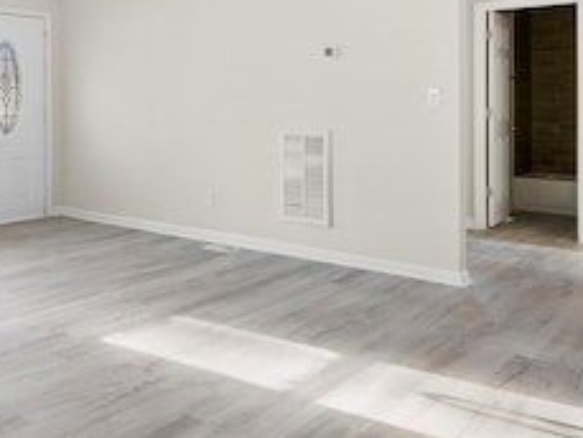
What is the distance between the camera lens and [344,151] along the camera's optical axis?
5697 mm

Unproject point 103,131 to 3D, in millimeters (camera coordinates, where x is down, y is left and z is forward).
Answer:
(-910, 1968, 7188)

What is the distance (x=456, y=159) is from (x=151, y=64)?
3066 mm

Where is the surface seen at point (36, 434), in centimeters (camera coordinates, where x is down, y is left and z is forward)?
(80, 98, 277)

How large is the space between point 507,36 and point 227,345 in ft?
17.5

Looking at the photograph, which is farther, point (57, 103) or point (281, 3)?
point (57, 103)

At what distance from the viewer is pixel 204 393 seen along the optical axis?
3248 mm

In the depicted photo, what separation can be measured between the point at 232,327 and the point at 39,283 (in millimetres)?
1546

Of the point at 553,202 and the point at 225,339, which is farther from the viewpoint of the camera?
the point at 553,202

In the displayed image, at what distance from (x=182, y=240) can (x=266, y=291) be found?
179cm

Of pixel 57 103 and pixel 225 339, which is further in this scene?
pixel 57 103

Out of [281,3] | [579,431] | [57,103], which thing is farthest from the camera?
[57,103]

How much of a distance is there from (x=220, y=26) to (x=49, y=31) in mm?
2251

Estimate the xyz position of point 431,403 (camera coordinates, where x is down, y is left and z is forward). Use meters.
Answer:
(0.73, -0.54, 3.31)

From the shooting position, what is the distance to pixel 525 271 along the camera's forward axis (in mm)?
5803

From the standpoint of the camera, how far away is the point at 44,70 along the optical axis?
7262 mm

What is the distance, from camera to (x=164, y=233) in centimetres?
678

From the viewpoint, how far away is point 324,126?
576 cm

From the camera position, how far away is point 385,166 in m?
5.54

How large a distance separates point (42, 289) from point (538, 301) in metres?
3.17

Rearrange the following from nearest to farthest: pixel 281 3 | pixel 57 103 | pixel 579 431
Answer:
1. pixel 579 431
2. pixel 281 3
3. pixel 57 103

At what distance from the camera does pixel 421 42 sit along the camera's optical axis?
5222 mm

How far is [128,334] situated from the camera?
3.93m
